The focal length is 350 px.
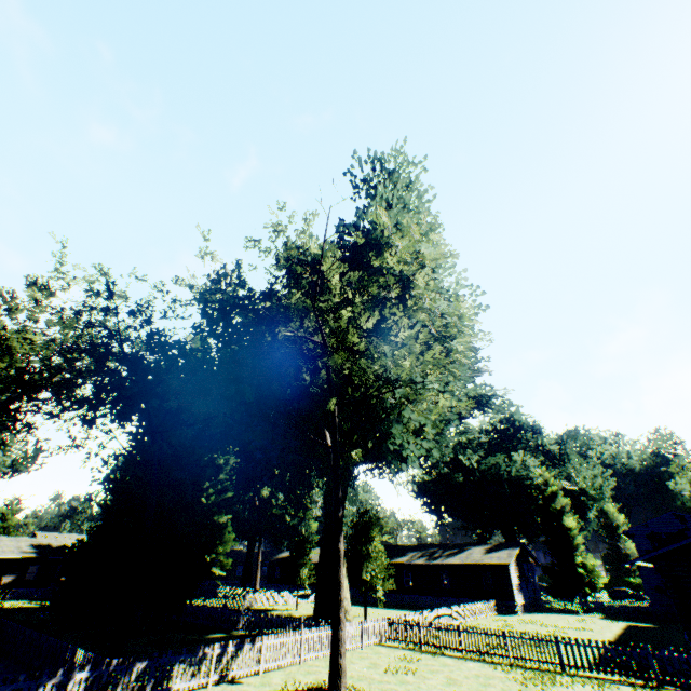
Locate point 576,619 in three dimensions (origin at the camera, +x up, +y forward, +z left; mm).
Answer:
(-25969, 32781, -21871)

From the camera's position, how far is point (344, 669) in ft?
44.2

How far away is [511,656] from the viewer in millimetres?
17609

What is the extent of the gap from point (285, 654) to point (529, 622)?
25222 mm

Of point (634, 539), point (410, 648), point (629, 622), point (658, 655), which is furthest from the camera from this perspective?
point (634, 539)

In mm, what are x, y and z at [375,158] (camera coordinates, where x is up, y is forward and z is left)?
(15639, 28844, -2479)

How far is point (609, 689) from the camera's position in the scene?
13820mm

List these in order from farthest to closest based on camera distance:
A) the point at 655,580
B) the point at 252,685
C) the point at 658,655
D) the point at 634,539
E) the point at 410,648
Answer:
the point at 634,539
the point at 655,580
the point at 410,648
the point at 658,655
the point at 252,685

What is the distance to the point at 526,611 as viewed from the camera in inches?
1460

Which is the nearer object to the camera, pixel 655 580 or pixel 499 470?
pixel 655 580

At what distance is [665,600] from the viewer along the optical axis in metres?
33.9

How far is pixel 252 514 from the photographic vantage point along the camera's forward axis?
59.8 meters

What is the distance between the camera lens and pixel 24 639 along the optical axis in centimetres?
1616

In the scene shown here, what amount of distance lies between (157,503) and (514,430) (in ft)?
186

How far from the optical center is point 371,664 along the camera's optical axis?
1677 cm

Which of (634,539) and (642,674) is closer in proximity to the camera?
(642,674)

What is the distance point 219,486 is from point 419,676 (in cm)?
4321

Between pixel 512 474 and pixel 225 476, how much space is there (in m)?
44.0

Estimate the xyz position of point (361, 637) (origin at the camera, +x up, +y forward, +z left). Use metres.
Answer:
(-17.05, 20.17, -0.91)

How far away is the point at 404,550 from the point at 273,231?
47310 mm

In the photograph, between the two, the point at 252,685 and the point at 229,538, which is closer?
the point at 252,685

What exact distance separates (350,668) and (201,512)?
1667 centimetres

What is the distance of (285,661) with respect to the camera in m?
16.1
